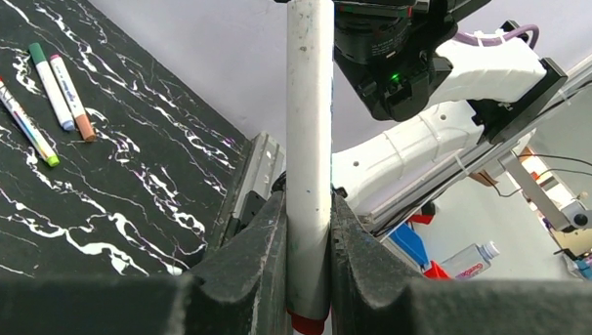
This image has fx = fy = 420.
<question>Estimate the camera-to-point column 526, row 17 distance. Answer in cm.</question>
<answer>66.8</answer>
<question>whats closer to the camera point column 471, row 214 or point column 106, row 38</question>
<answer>point column 106, row 38</answer>
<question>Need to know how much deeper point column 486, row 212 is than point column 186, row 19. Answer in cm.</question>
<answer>238.9</answer>
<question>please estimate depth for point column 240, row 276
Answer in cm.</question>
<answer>8.0</answer>
